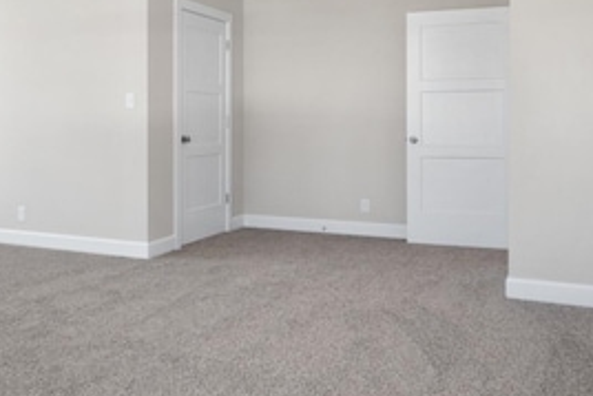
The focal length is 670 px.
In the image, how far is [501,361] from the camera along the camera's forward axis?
10.5ft

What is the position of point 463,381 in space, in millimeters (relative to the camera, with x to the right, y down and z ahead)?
(658, 733, 2956)

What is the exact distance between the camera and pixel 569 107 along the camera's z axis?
159 inches

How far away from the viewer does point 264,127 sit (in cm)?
666

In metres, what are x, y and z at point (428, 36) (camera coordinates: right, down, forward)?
(1.11, -1.42, 5.88)

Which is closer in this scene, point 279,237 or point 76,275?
point 76,275

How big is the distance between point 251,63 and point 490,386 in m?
4.43

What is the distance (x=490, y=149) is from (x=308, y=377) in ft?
11.5

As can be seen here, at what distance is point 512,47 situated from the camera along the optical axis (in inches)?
163

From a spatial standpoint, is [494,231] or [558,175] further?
[494,231]

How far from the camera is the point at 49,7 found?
17.3 feet

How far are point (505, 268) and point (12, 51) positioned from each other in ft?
14.2

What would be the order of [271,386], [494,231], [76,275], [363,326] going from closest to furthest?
[271,386] → [363,326] → [76,275] → [494,231]

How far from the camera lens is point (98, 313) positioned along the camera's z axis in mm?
3732

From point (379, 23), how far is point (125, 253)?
10.2 ft

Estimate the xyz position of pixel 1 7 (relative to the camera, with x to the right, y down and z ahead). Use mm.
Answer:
(-2611, -1675, 5456)

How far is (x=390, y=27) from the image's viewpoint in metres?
6.15

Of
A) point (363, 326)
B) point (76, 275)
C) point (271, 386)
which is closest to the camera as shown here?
point (271, 386)

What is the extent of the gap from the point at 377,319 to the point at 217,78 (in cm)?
318

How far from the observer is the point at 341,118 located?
6400 mm

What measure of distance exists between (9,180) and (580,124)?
174 inches

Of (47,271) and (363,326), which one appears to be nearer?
(363,326)

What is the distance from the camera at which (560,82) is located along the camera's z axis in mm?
4035
